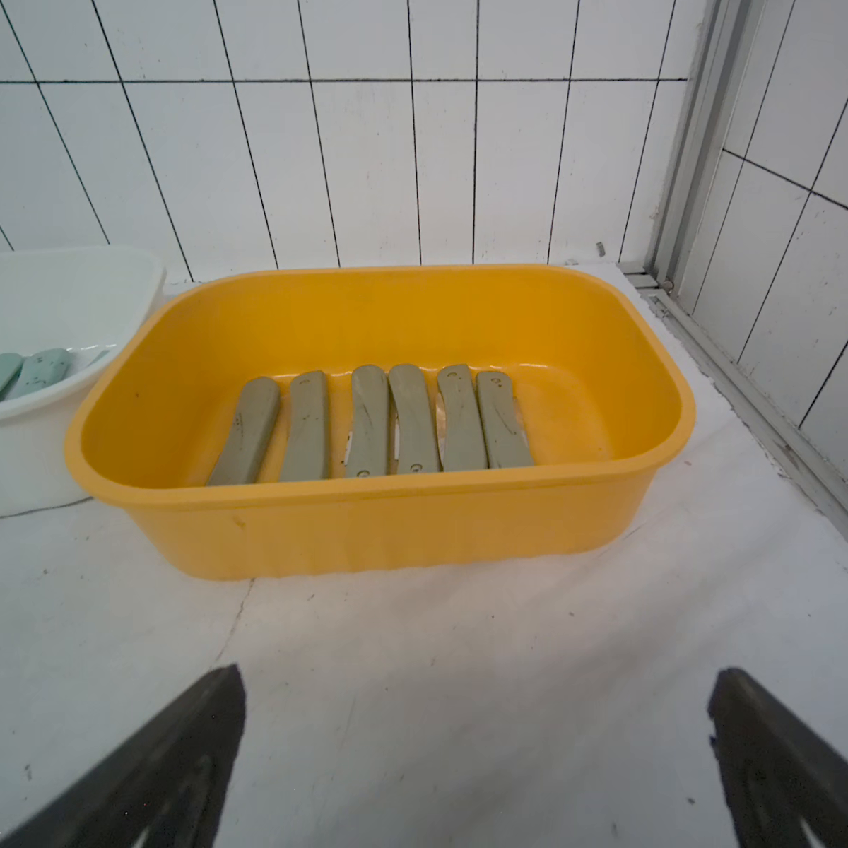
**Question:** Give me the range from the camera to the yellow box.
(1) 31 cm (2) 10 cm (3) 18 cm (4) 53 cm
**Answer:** 3

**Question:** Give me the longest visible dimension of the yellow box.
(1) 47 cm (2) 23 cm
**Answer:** 2

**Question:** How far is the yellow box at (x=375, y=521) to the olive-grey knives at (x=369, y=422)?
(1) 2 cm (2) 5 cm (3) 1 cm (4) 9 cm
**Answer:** 4

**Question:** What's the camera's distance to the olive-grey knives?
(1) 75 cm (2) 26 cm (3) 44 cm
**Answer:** 2

